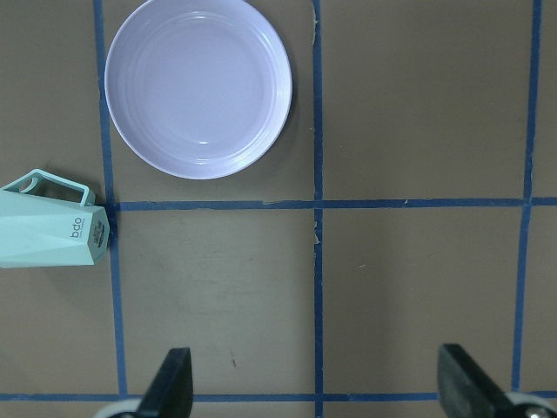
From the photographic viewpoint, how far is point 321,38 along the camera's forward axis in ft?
1.469

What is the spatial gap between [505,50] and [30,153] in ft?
1.806

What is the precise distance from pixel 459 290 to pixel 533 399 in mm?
170

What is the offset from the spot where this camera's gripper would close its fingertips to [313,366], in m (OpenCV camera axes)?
(0.028, 0.132, 0.331)

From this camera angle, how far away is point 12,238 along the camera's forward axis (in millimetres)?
405

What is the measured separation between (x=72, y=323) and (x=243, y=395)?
0.742 feet

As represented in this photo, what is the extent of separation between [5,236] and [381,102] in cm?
42.0

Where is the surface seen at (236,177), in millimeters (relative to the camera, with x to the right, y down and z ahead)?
(-51, -39, 466)

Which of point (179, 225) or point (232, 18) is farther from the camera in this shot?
point (179, 225)

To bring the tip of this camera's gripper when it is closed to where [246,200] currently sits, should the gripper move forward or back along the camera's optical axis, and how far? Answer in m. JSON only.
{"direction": "forward", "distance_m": 0.309}

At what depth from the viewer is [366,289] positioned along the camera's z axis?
0.479m

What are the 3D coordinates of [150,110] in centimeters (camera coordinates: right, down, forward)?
(-14.6, -11.3, 45.2)

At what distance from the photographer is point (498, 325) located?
0.483 meters

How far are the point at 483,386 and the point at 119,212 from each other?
0.437m

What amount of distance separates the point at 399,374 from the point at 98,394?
37.3cm

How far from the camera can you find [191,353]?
493 millimetres

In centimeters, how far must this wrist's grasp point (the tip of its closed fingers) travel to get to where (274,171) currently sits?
32.2

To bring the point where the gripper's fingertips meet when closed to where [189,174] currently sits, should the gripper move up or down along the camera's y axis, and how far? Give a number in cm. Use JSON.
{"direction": "up", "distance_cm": 9.7}

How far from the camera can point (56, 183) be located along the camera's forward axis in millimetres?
469

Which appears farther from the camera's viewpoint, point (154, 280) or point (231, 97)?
point (154, 280)

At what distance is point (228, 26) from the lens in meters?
0.441

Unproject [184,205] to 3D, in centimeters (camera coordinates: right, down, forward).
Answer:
(-11.3, -0.7, 47.0)

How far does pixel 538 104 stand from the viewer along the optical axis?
0.452m

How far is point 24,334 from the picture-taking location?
1.616 ft
